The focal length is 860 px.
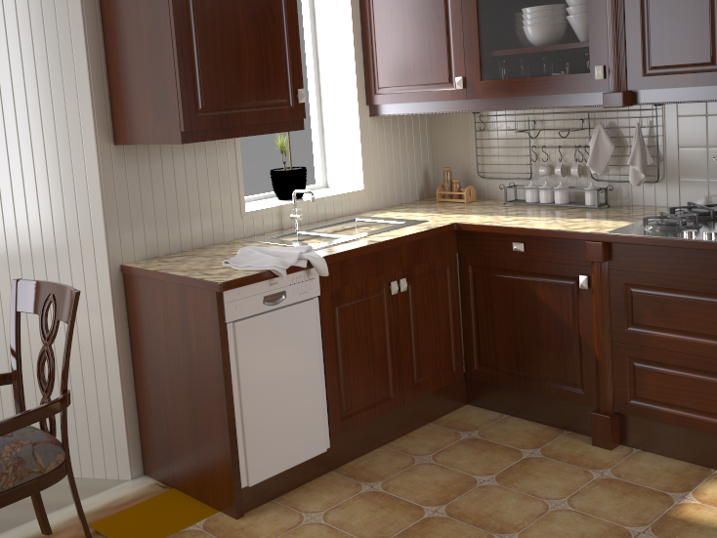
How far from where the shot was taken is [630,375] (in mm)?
3241

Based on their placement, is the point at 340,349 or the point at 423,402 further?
the point at 423,402

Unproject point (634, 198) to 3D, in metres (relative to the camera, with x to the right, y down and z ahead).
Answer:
(1.16, -0.30, 3.70)

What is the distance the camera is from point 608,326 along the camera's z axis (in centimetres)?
324

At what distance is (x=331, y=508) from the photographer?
2991 mm

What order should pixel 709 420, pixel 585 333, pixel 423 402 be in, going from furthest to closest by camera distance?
pixel 423 402
pixel 585 333
pixel 709 420

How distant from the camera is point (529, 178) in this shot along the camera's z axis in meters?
4.01

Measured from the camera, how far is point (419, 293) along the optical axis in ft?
11.5

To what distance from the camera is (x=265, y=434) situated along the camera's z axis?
9.79 ft

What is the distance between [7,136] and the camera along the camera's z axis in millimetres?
3113

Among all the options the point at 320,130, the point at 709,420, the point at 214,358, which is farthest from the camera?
the point at 320,130

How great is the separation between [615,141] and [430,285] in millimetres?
1016

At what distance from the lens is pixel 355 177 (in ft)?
13.4

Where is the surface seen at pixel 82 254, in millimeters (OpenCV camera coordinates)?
(-1020, -53, 3151)

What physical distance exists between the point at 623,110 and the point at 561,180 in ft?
1.46

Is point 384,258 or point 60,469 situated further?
point 384,258

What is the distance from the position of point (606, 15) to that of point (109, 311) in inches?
83.3

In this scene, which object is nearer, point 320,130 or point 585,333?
point 585,333

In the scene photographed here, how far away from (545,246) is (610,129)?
2.31 feet

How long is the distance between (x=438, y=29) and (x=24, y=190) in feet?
5.97

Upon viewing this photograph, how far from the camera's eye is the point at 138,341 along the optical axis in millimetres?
3196

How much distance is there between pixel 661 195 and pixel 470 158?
97cm

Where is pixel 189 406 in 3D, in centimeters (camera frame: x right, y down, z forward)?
(-59, 48, 303)
